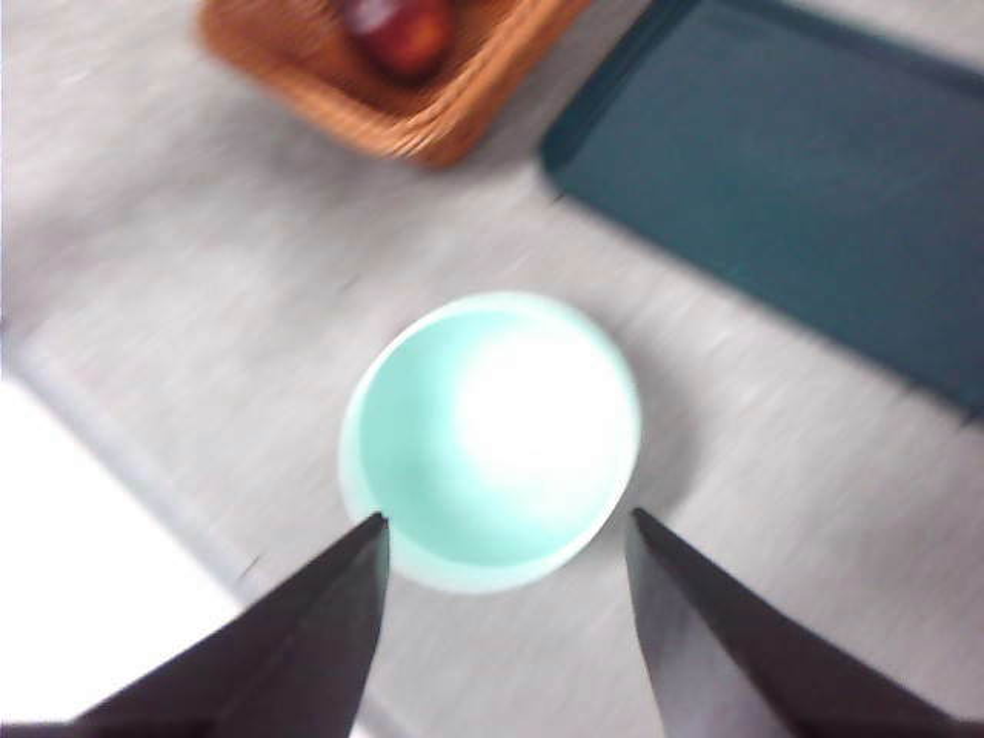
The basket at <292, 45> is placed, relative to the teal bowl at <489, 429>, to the left in this shot.
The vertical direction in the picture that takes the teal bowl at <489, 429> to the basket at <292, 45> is up.
